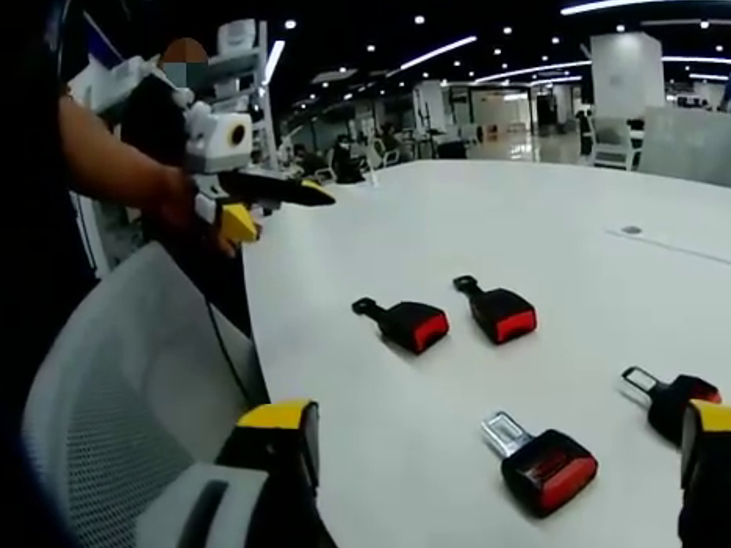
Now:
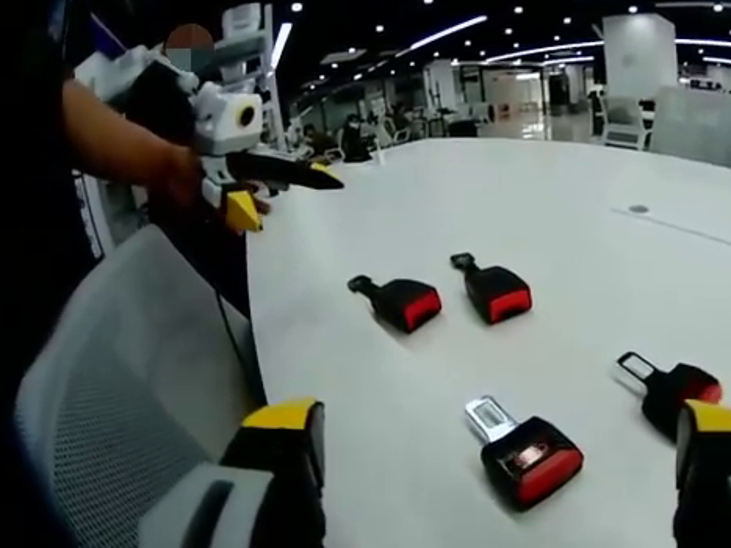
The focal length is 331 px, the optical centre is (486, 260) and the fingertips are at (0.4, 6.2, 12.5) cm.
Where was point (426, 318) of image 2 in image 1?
[434, 340]
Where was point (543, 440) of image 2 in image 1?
[561, 450]
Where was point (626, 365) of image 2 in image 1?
[630, 379]
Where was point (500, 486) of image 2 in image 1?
[520, 495]
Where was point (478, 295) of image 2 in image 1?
[484, 316]
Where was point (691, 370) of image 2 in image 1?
[691, 380]
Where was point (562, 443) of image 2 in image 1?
[578, 453]
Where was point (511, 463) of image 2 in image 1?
[532, 473]
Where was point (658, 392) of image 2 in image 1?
[661, 402]
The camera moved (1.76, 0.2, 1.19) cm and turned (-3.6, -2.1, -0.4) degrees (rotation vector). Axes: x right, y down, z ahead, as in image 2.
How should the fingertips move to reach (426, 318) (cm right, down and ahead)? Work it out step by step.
Match in image 1: (434, 340)
Lens distortion: small
Corrected for the turn = (434, 340) rotated by (3.6, 2.1, 0.4) degrees = (446, 318)
Parallax in x = 446 - 426 = 20 px
Pixels from centre = 446 - 486 = -40 px
Depth = (focal length * move right - pixels from centre * move ahead) / parallax = (331 * 1.76 - (-40) * 1.19) / 20 = (582.56 - (-47.6)) / 20 = 630.16 / 20 = 31.5 cm
Right of the camera ~ -5.9 cm
Down from the camera ~ 5.6 cm
Offset = (right, down, depth) - fingertips = (-5.9, 5.6, 31.5) - (0.4, 6.2, 12.5) = (-6.3, -0.6, 19.0) cm
Would the fingertips close on that exact spot? no
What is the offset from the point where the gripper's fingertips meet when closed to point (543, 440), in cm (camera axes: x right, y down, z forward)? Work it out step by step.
Match in image 1: (561, 450)
Lens distortion: too large to triangulate
Depth by eye ~ 17.1 cm
Right of the camera ~ 3.3 cm
Down from the camera ~ 10.5 cm
Offset = (right, down, depth) - fingertips = (3.3, 10.5, 17.1) - (0.4, 6.2, 12.5) = (2.9, 4.3, 4.6) cm
Would the fingertips close on that exact spot? no
